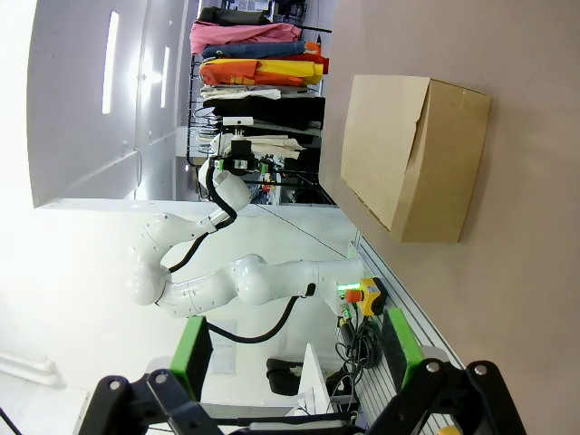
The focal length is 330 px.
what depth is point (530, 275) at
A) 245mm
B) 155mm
A) 245mm

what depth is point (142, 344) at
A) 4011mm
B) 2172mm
B) 2172mm

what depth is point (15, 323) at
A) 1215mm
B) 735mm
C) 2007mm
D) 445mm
C) 2007mm

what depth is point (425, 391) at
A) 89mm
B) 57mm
A) 89mm

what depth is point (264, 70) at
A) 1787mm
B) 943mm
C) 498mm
A) 1787mm

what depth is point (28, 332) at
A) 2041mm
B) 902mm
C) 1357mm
A) 2041mm

